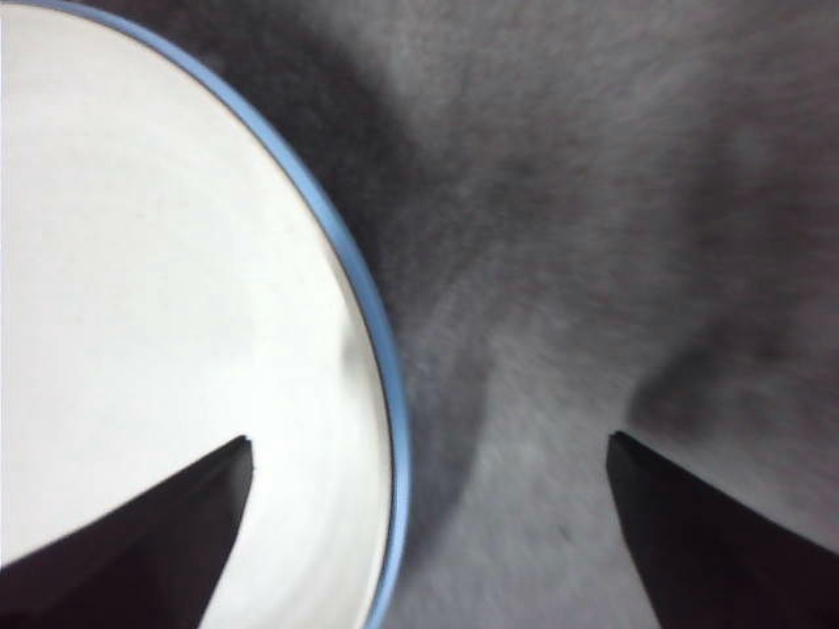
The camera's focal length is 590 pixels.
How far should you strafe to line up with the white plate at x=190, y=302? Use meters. Left: 0.063 m.
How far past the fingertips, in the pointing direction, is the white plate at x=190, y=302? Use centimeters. 4.1 cm.
